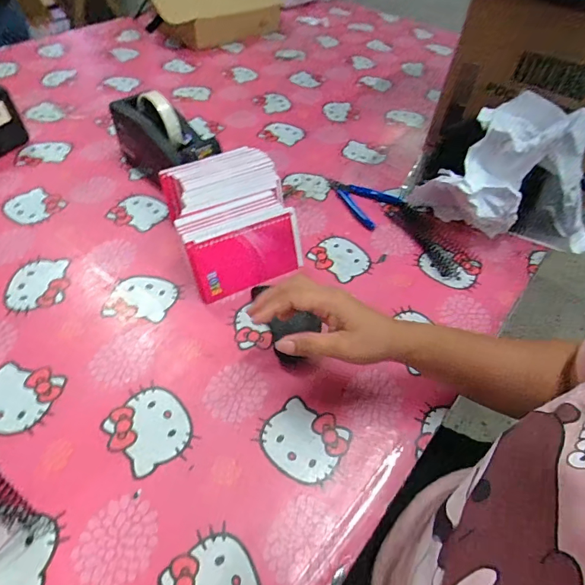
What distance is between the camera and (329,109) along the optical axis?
83.2cm

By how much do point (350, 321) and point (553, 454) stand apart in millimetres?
164

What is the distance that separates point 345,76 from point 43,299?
2.722ft

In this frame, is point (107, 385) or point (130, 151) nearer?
point (107, 385)

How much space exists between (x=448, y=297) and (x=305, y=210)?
0.244 meters

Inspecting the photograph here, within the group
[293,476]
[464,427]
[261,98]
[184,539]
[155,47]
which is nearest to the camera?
[184,539]

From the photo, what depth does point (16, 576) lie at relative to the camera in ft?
1.042

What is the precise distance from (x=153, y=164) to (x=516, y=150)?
0.496 m

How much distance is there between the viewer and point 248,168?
54.6 centimetres

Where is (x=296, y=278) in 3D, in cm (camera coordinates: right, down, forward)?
(0.4, -1.3, 38.0)

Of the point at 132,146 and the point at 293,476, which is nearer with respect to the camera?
the point at 293,476

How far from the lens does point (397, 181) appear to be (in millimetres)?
733

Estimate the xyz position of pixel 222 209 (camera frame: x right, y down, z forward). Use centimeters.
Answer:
(-8.7, -10.2, 50.0)

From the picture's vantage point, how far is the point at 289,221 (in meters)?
0.511

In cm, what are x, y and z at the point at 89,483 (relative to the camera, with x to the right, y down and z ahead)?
(-18.2, 17.1, 36.4)

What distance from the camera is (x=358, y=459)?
1.284ft

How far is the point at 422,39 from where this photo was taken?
1.111m

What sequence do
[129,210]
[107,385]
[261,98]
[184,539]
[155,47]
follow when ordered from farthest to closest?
[155,47], [261,98], [129,210], [107,385], [184,539]

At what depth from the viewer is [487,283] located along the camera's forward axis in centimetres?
54.8

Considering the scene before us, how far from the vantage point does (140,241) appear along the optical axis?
556mm

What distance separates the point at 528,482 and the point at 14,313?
528 millimetres

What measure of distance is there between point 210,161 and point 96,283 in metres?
0.217

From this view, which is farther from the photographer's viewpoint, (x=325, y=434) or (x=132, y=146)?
(x=132, y=146)
